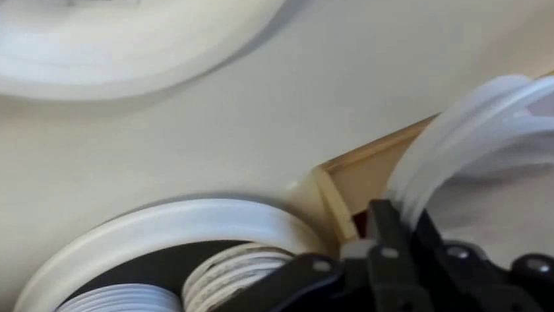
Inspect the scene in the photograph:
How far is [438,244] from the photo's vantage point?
0.131 meters

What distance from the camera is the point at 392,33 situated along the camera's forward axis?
0.930ft

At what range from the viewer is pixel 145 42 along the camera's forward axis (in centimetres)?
23.4

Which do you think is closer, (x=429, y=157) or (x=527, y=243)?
(x=429, y=157)

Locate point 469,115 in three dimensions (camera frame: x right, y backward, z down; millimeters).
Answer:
(60, -148, -13)

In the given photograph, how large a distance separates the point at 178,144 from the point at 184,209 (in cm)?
4.0

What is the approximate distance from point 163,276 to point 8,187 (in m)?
0.103

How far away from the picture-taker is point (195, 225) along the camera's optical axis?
0.289m

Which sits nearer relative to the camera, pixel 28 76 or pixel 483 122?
pixel 483 122

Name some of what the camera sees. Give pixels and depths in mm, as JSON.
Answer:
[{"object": "lids", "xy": [539, 195], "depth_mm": 175}]

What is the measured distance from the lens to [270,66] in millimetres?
273

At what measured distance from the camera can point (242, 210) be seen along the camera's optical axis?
30.4 cm

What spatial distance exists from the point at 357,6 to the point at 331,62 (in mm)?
34

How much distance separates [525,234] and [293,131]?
15.5 centimetres

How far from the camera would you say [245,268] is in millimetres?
304

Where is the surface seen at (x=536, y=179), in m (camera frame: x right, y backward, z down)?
(0.094, -0.170, 0.008)

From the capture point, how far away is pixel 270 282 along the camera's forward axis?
0.112 m

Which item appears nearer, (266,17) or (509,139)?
(509,139)
